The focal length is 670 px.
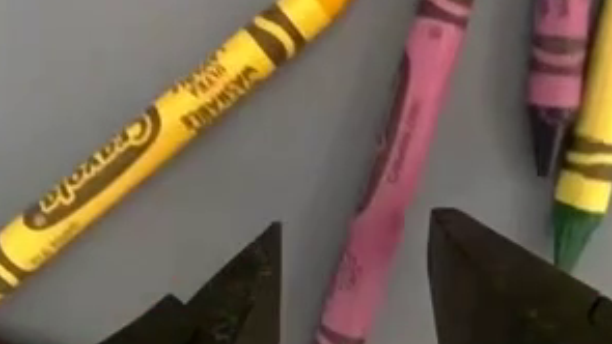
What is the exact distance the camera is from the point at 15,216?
11.8 cm

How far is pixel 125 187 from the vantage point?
11.2 cm

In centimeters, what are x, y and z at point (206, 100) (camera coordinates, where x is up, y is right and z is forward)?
(1.2, -1.6, 10.8)

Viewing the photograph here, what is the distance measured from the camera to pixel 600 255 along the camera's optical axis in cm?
12.7

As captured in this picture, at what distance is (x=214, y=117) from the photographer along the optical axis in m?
0.11

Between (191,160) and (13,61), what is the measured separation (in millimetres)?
35

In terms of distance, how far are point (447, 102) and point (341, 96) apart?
0.02 metres

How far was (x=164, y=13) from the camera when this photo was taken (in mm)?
113

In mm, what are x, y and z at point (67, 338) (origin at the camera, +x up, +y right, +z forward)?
(-30, -44, 123)

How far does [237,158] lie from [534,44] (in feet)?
0.18

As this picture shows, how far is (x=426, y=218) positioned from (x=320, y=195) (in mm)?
19

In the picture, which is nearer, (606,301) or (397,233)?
(606,301)

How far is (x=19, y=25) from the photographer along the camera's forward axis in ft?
0.37

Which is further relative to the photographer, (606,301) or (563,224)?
(563,224)

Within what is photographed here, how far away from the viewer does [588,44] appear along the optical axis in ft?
0.37

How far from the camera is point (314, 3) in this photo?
0.10 metres

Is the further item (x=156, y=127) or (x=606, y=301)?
(x=156, y=127)

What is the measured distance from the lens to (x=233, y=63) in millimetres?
107

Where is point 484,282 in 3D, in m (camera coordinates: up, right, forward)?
(-0.013, 0.021, 0.080)

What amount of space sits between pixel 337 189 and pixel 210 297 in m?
0.05

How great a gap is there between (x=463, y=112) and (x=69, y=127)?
0.227ft
